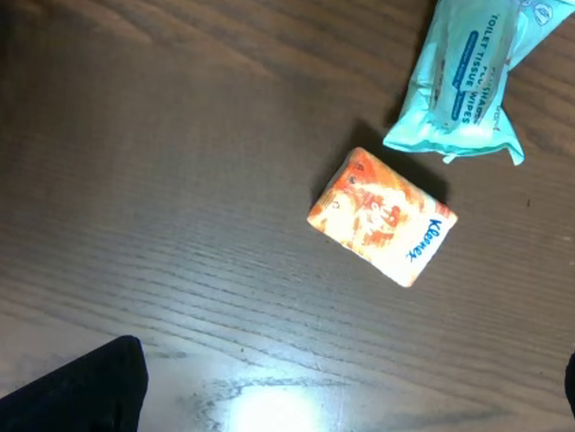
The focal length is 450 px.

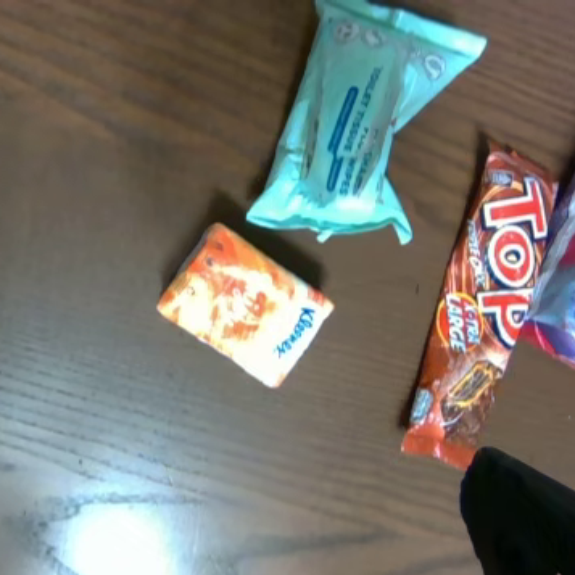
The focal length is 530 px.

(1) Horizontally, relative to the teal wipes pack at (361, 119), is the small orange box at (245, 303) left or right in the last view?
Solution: left
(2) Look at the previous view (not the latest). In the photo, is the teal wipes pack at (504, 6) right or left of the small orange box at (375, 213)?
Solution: right
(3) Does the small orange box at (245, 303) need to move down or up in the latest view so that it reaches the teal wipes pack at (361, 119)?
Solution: up
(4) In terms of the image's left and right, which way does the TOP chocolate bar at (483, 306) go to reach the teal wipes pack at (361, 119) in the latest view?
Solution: left
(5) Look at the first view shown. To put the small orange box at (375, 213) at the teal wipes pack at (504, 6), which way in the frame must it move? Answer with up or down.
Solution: up
